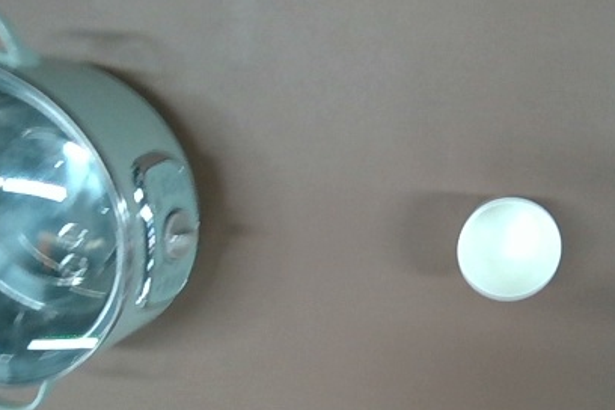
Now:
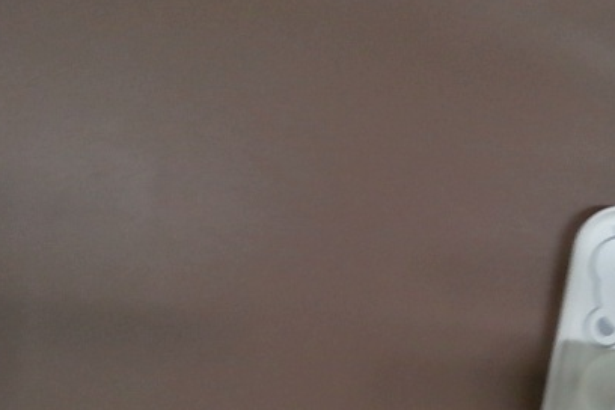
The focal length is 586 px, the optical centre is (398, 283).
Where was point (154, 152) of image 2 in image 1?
out of view
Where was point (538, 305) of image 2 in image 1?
out of view
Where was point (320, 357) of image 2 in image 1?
out of view
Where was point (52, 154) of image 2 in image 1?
out of view
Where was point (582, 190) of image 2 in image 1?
out of view
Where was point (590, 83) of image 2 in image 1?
out of view
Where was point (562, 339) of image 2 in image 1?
out of view
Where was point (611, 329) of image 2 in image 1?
out of view
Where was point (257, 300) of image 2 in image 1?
out of view
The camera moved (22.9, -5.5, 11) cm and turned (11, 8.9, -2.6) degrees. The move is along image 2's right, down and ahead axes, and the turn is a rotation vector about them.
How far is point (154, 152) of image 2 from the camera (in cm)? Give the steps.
In image 1: out of view, so can't triangulate
Depth by eye ≈ 40.1 cm
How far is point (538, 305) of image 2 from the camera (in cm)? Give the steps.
In image 1: out of view, so can't triangulate
Depth by eye ≈ 42.8 cm
